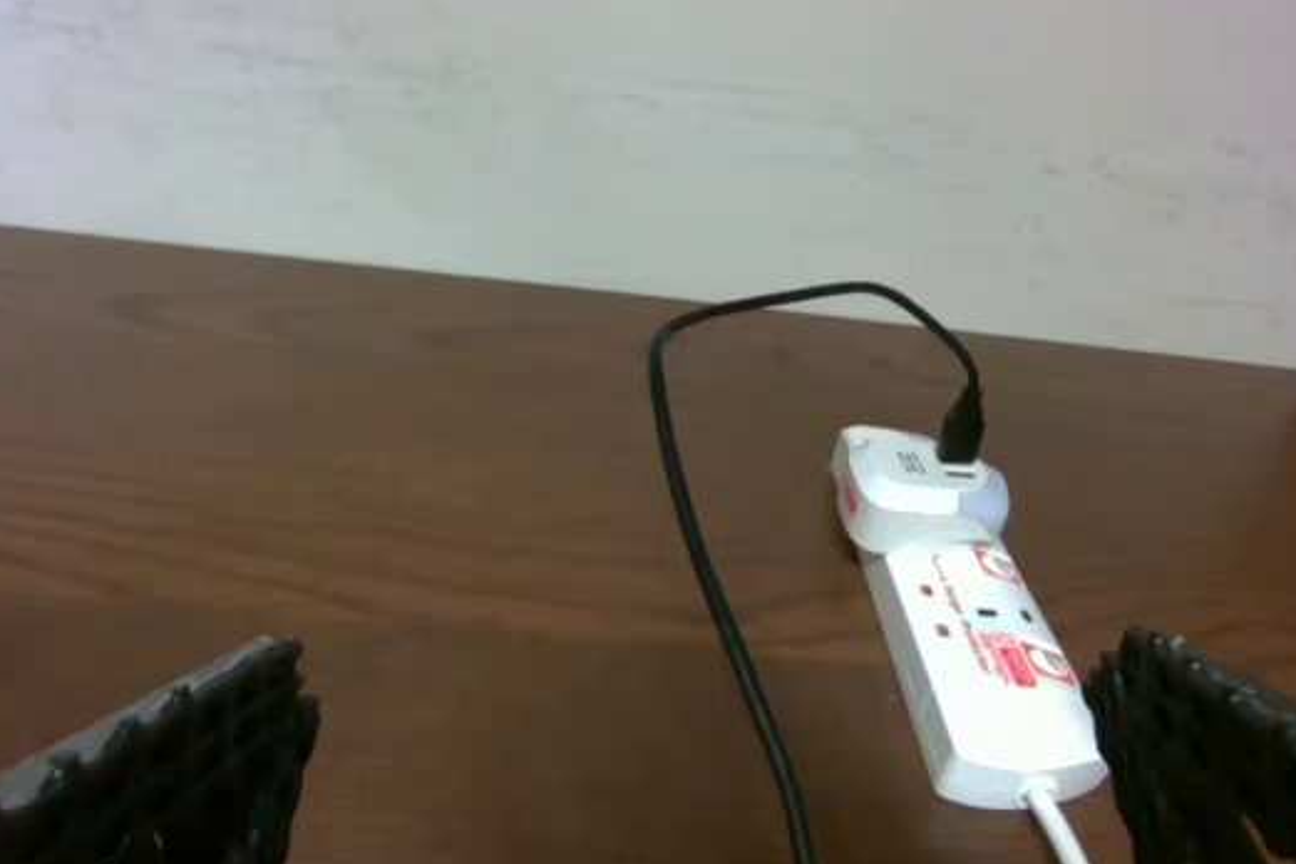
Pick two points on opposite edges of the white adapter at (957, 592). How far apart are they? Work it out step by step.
Actual span ≈ 17.0 cm
Endpoints: (902, 432), (1033, 808)
Span in the image = √((1033 − 902)² + (808 − 432)²) = 398 px
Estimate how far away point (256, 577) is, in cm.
32.8
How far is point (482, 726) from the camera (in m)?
0.278
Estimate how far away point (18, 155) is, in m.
0.558
